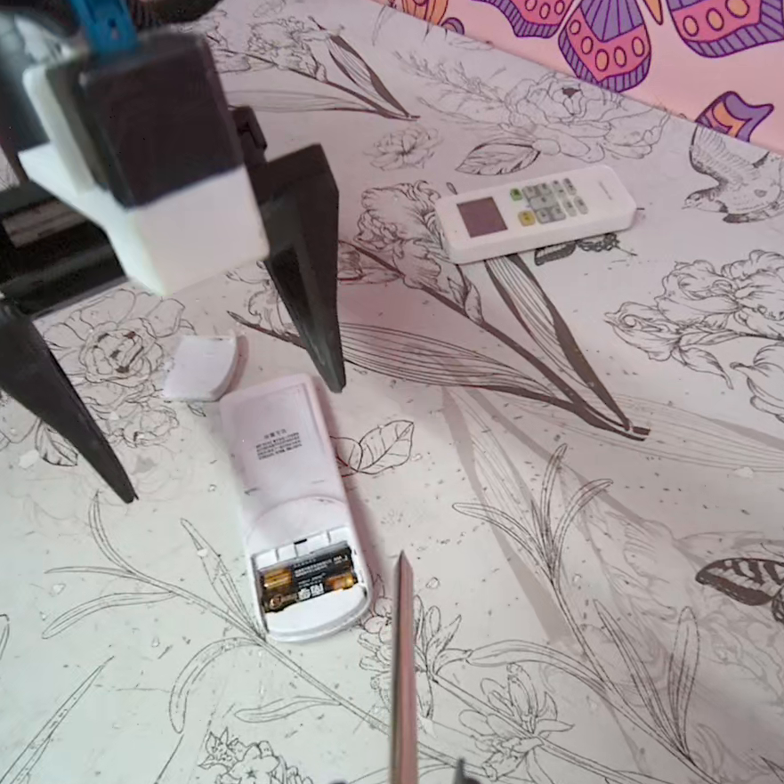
Query: If this photo were printed and then turned round through a full circle, which side would the remote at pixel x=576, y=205 be on, left or right?
Result: Right
Query: Suppose a fan blew on the remote from the side that faces away from the centre of the picture. Which way would it get pushed, right or left?
Result: Left
